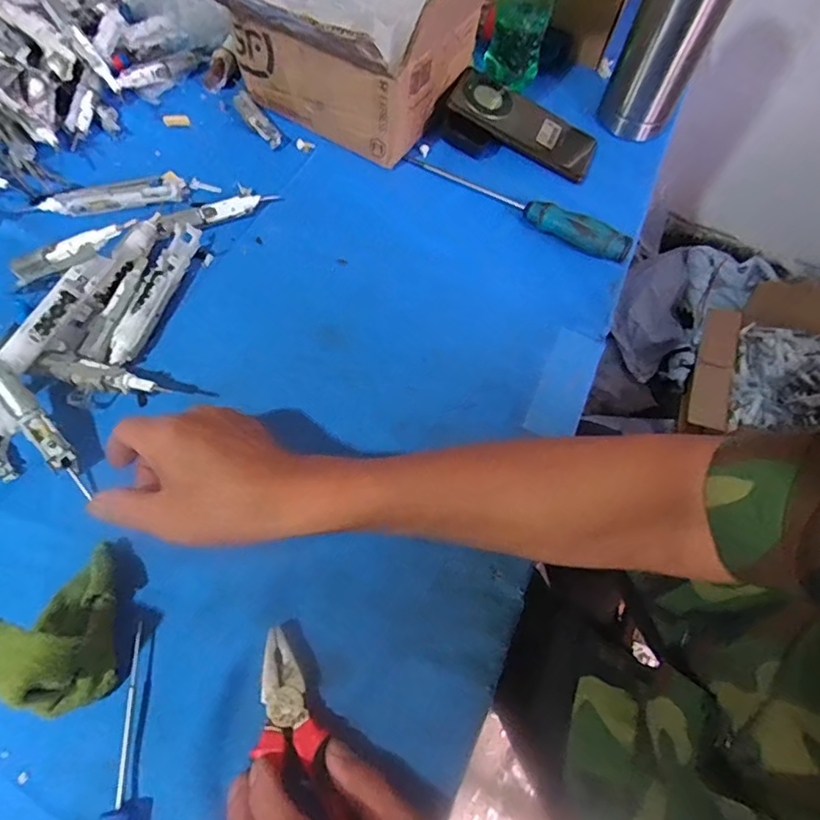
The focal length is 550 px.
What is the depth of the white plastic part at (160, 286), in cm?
46.2
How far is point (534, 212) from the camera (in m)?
0.529
